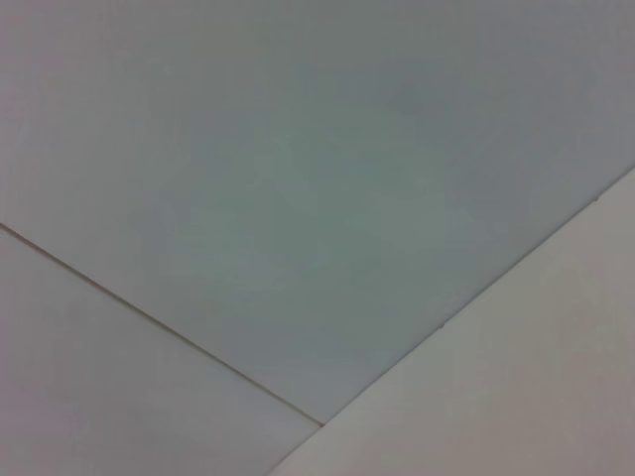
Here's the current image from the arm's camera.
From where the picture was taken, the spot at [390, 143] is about 37 cm away.
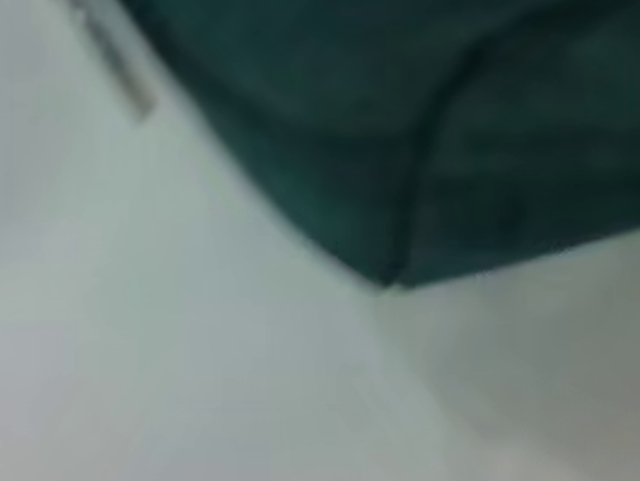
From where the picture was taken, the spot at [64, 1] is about 25 cm away.
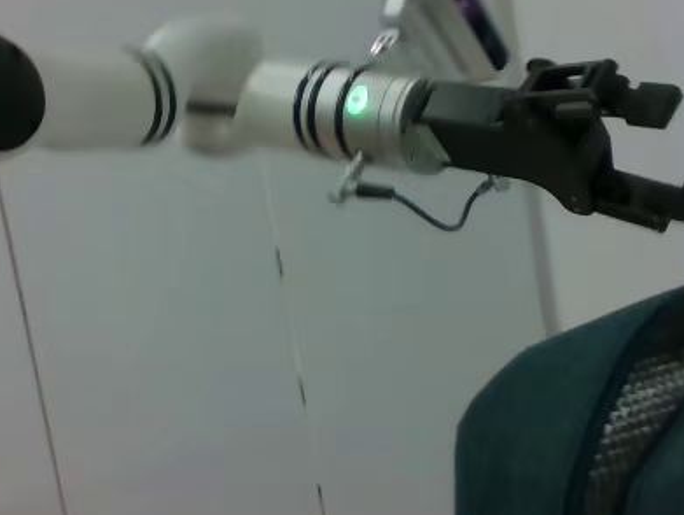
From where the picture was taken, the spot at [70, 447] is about 152 cm away.
